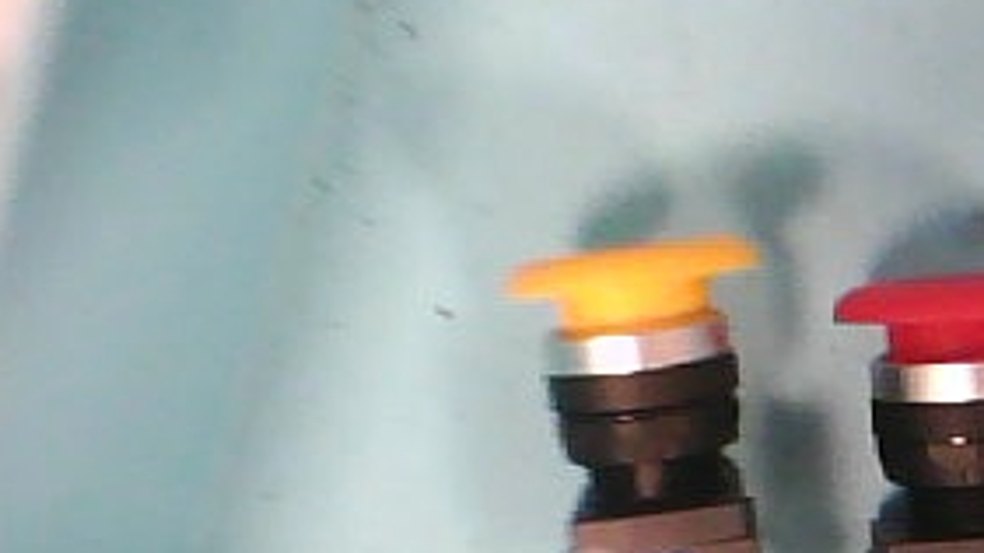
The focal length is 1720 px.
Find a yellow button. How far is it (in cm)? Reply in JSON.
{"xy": [632, 288], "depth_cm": 25.0}
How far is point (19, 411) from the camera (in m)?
0.218
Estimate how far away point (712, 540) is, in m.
0.253
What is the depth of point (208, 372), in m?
0.275
